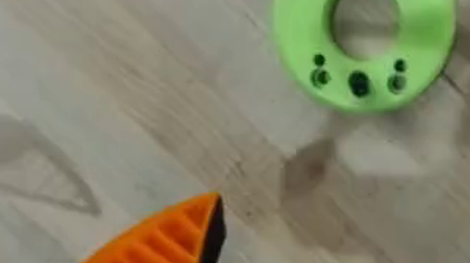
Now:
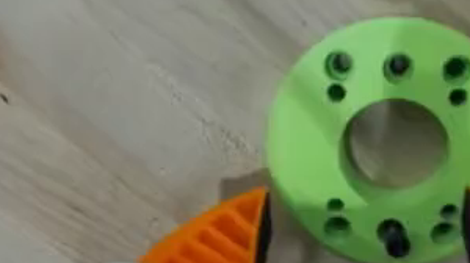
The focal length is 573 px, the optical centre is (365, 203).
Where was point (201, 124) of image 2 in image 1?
[229, 7]
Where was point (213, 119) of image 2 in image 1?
[238, 3]
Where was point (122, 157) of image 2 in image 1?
[171, 31]
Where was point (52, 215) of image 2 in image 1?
[115, 76]
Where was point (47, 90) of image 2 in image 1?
out of view
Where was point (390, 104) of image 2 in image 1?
out of view
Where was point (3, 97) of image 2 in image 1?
out of view
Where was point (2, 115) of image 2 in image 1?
out of view
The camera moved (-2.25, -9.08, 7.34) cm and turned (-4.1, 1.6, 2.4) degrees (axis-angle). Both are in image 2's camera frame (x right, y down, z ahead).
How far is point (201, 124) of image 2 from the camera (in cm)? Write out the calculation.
Same point in image 1: (229, 7)
Lens distortion: small
Corrected for the turn = (229, 7) rotated by (4.1, -1.6, -2.4) degrees = (199, -35)
Parallax in y = -35 − 124 = -159 px
Pixels from centre = -35 − 203 = -238 px
Depth = (focal length × move down − pixels from centre × move ahead) / parallax = (573 × (-9.08) − (-238) × 7.34) / (-159) = (-5202.84 − (-1746.92)) / (-159) = -3455.92 / (-159) = 21.7 cm
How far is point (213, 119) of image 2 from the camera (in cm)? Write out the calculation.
Same point in image 1: (238, 3)
Lens distortion: small
Corrected for the turn = (238, 3) rotated by (4.1, -1.6, -2.4) degrees = (208, -40)
Parallax in y = -40 − 119 = -159 px
Pixels from centre = -40 − 203 = -243 px
Depth = (focal length × move down − pixels from centre × move ahead) / parallax = (573 × (-9.08) − (-243) × 7.34) / (-159) = (-5202.84 − (-1783.62)) / (-159) = -3419.22 / (-159) = 21.5 cm
